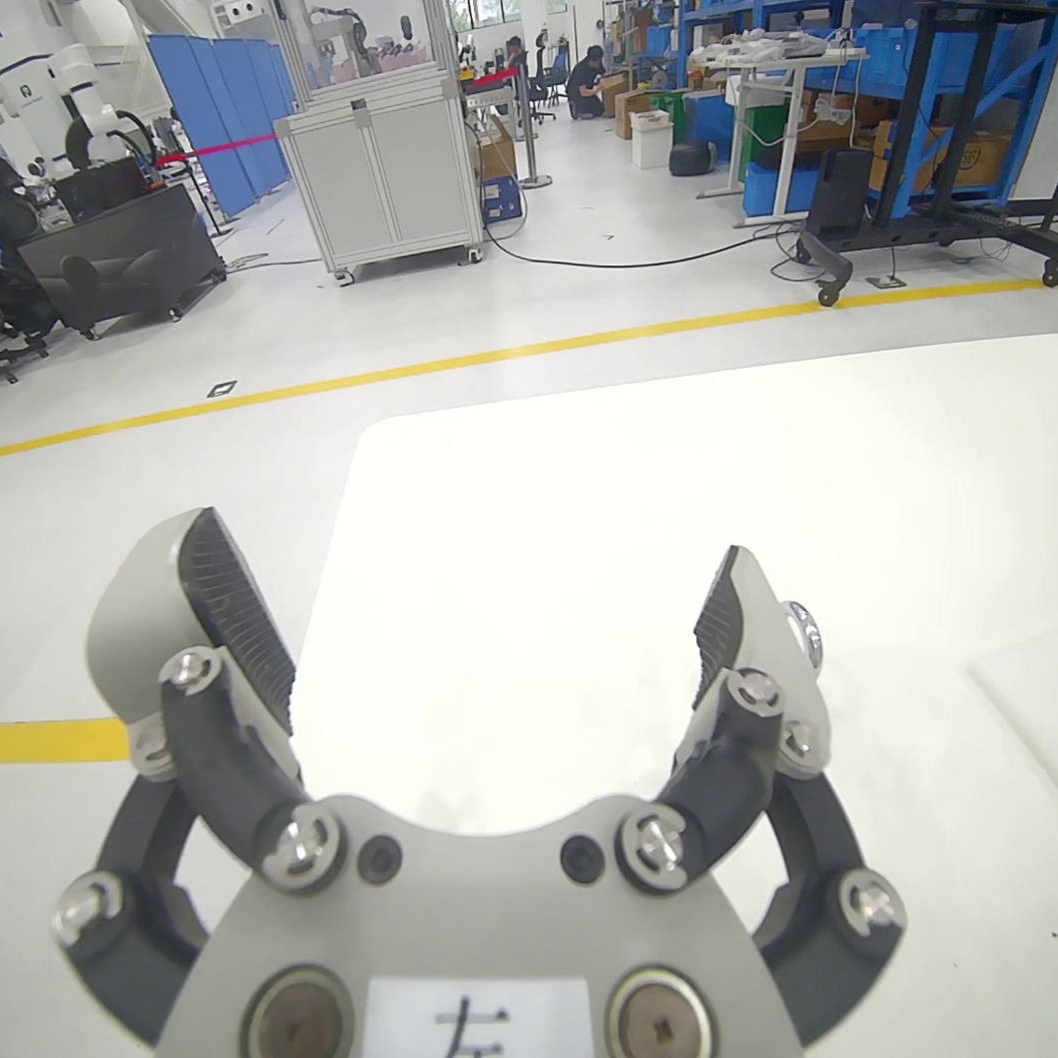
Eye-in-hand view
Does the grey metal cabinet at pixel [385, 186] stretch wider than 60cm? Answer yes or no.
Yes
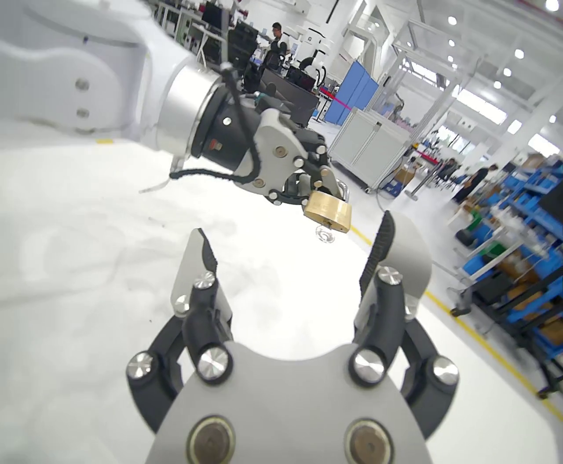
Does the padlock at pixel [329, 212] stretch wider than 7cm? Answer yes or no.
No
